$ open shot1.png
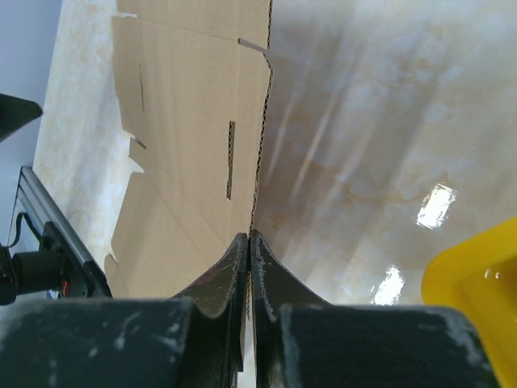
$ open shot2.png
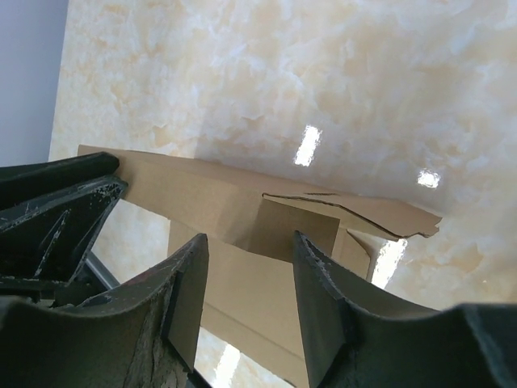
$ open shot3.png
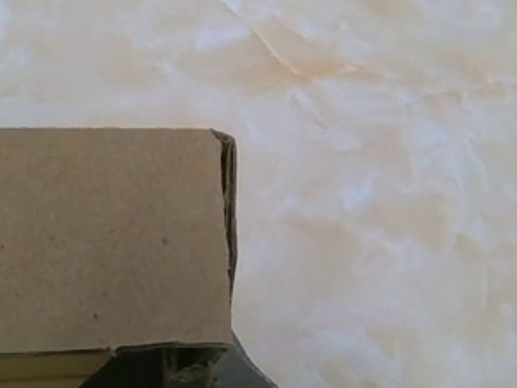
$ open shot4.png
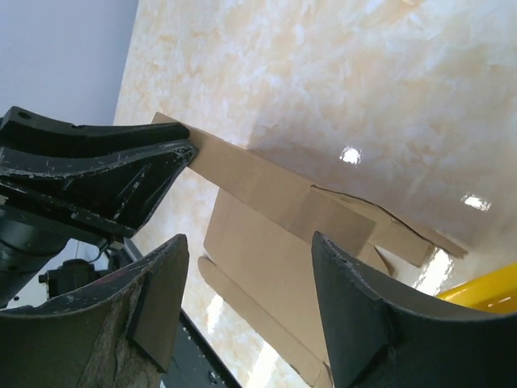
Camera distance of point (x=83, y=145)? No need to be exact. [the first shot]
48 cm

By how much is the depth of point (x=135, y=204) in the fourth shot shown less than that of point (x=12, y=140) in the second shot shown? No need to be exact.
37 cm

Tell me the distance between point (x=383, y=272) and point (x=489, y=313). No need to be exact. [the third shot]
4 cm

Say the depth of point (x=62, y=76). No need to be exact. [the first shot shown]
54 cm

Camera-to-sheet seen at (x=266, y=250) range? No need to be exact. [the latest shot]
37 cm

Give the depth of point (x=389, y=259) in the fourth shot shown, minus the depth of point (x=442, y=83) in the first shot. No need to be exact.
9 cm

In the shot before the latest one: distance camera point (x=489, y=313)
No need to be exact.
25 cm

